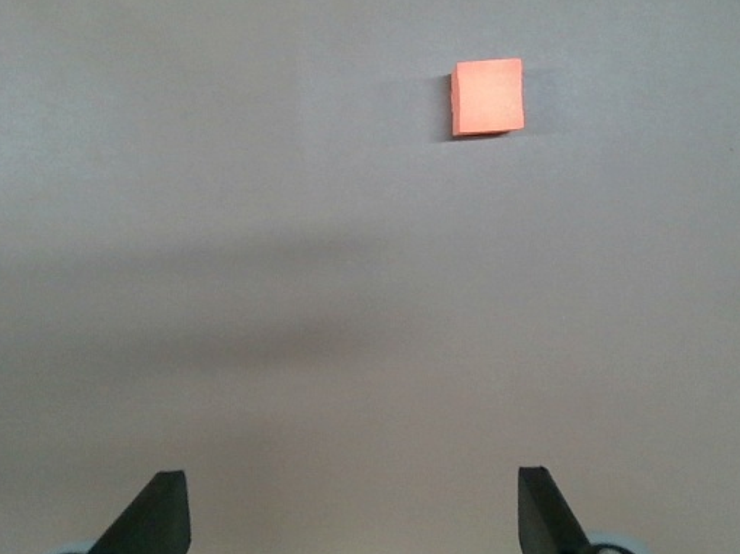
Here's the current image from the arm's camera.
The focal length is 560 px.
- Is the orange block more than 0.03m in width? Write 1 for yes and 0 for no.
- 1
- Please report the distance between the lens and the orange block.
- about 0.531m
